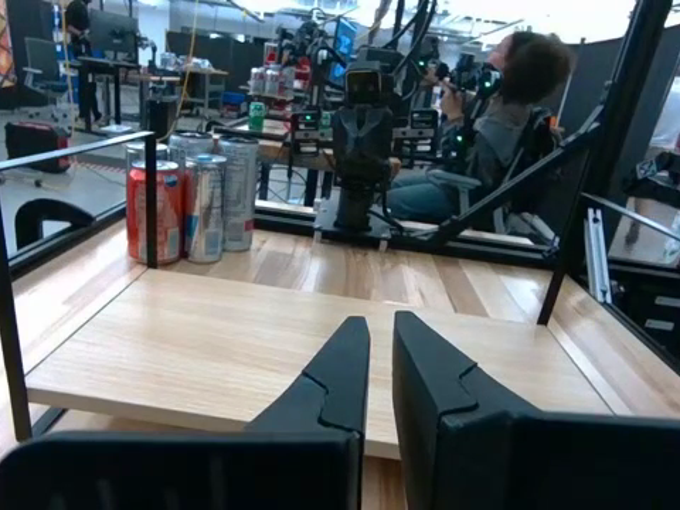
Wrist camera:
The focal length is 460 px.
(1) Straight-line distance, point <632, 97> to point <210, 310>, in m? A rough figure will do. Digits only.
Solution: 0.67
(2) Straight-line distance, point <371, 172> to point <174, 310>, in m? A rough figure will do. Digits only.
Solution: 0.41
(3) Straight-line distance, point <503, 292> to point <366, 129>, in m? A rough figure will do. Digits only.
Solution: 0.30
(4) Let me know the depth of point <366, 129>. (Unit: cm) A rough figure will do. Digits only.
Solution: 59
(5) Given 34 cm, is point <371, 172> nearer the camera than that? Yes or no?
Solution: no
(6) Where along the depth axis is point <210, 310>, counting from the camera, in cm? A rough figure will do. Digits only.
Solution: 40
